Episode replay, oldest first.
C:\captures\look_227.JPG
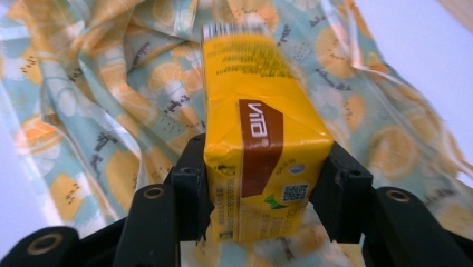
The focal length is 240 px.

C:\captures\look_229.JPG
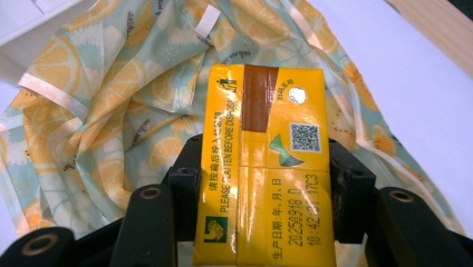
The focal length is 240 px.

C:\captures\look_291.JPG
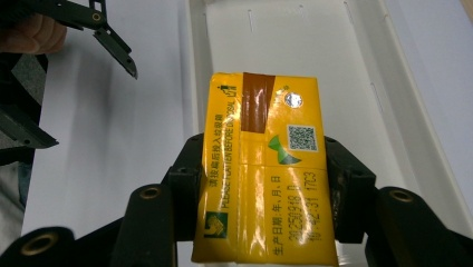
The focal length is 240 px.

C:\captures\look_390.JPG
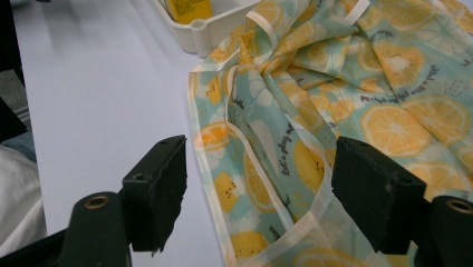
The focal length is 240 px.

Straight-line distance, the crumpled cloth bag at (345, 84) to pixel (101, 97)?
9.5 inches

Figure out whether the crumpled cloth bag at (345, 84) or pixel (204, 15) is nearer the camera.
the crumpled cloth bag at (345, 84)

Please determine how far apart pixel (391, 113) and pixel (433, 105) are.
1.3 inches

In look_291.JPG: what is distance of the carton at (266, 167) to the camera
3.1 inches

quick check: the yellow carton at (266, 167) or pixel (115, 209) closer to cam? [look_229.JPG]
the yellow carton at (266, 167)

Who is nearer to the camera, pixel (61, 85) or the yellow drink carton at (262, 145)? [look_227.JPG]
the yellow drink carton at (262, 145)

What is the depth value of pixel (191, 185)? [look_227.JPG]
2.8 inches

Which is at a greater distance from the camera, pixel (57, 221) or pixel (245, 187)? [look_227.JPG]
pixel (57, 221)

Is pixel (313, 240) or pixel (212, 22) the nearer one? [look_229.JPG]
pixel (313, 240)

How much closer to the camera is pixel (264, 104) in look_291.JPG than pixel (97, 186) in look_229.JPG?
2.0 inches

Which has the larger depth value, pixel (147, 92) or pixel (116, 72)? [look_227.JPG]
pixel (147, 92)

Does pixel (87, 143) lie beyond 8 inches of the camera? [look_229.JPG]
no

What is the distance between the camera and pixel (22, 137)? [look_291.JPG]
6.5 inches

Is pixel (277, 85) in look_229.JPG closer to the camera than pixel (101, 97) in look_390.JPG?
yes

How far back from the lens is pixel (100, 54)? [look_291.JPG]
11.1 inches

